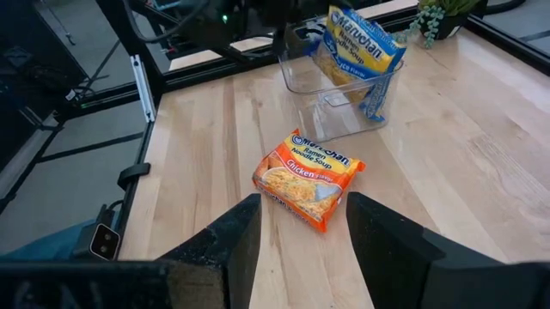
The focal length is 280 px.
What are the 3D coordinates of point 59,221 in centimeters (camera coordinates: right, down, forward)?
(-134.4, 40.9, 170.8)

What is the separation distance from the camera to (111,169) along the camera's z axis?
1959mm

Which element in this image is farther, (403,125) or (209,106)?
(209,106)

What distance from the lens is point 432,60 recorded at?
0.552 meters

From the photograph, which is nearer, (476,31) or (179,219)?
(179,219)

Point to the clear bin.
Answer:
(344, 94)

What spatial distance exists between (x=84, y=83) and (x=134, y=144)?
156.8cm

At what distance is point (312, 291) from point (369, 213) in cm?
25.7

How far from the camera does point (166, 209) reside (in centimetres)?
43.1

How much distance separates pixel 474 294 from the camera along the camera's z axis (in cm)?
4.6

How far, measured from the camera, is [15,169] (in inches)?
87.07

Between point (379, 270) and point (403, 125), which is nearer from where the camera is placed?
point (379, 270)

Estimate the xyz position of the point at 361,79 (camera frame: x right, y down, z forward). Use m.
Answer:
(0.124, -0.112, 0.407)

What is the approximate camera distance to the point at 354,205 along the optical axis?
96 mm

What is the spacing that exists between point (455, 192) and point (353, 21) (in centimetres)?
26.6

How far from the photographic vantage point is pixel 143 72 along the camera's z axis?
615 millimetres

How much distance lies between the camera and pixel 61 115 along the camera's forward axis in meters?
0.698

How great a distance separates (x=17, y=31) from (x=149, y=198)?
9.696ft
